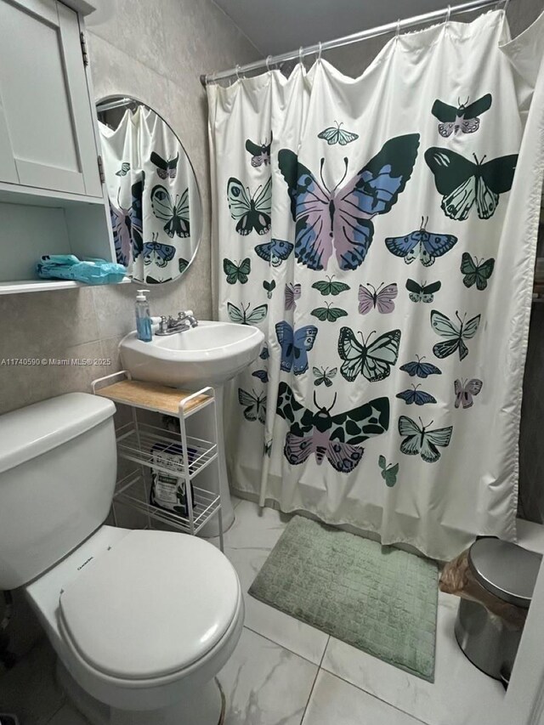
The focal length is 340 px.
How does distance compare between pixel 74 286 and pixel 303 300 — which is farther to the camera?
pixel 303 300

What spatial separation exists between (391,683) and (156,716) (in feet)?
2.35

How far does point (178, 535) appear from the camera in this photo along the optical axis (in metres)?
1.03

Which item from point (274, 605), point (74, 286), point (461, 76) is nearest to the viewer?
point (74, 286)

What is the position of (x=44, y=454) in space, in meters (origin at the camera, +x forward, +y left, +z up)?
(0.87, 0.59, -0.24)

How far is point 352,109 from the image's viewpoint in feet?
4.21

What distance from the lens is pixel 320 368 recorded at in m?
1.54

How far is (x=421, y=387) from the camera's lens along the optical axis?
4.47 ft

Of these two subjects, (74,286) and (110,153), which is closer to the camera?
(74,286)

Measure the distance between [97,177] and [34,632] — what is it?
150cm

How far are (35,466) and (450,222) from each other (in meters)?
1.48

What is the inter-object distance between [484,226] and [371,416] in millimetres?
834

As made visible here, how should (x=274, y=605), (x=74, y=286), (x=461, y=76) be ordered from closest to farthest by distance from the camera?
1. (x=74, y=286)
2. (x=461, y=76)
3. (x=274, y=605)

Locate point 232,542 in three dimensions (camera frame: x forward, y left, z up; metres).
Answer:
(1.61, 0.19, -0.85)

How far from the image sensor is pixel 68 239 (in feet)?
3.53

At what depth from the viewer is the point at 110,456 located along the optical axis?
107 centimetres

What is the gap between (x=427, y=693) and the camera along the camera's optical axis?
1.05 metres

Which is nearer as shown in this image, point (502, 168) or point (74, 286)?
point (74, 286)

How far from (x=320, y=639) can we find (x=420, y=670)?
1.08 feet

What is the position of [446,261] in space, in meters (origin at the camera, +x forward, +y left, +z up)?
(1.22, -0.63, 0.36)

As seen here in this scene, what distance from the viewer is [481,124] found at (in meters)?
1.10

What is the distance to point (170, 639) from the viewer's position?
0.76 meters

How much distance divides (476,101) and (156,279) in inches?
50.5
